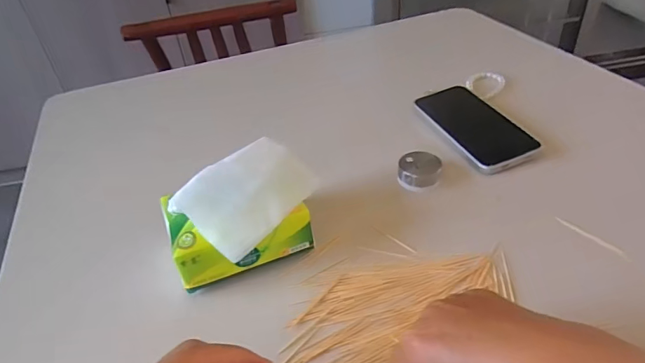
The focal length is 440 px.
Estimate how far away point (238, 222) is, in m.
0.357
